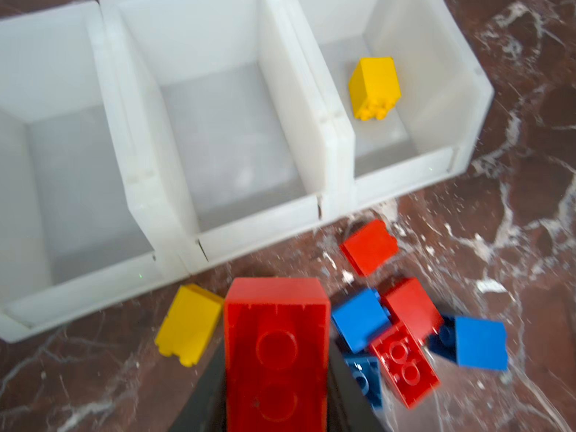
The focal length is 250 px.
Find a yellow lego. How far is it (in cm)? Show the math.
Pixel: (185, 333)
Opposite edges: (167, 314), (211, 335)
Size in the image = √((211 - 167)² + (335 - 314)²) = 49 px
Physical size ≈ 3.4 cm
Depth = focal length · physical size / size in the image = 250 · 3.4 / 49 = 17.3 cm
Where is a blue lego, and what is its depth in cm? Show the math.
Pixel: (361, 321)
Opposite edges: (341, 334), (382, 307)
Size in the image = √((382 - 341)² + (334 - 307)²) = 49 px
Physical size ≈ 3.9 cm
Depth = focal length · physical size / size in the image = 250 · 3.9 / 49 = 19.9 cm
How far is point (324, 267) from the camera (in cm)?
22.0
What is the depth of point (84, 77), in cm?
20.0
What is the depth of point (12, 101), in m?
0.198
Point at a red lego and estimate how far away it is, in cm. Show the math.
Pixel: (278, 310)
Opposite edges: (225, 354), (327, 354)
Size in the image = 327 - 225 = 102 px
Physical size ≈ 3.0 cm
Depth = focal length · physical size / size in the image = 250 · 3.0 / 102 = 7.4 cm
